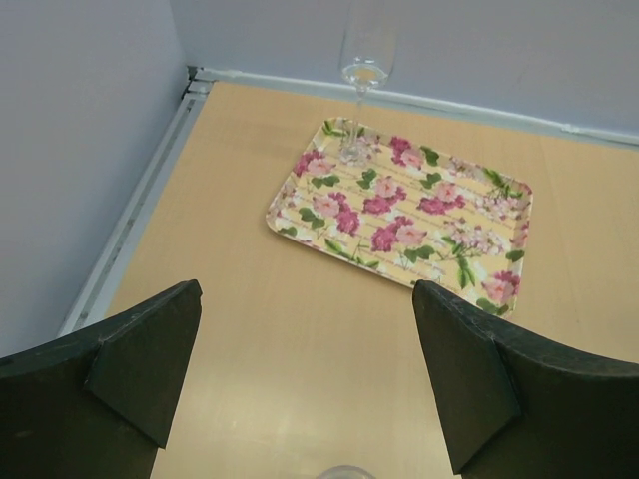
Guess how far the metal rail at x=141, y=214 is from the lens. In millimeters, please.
approximately 483 mm
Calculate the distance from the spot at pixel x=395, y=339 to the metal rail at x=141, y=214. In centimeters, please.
approximately 34.0 cm
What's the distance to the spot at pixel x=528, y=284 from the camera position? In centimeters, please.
approximately 45.0 cm
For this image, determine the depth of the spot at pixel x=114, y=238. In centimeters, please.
approximately 47.2 cm
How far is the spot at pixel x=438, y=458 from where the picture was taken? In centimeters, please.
approximately 34.9 cm
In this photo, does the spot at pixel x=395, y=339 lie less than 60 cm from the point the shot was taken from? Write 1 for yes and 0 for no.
1
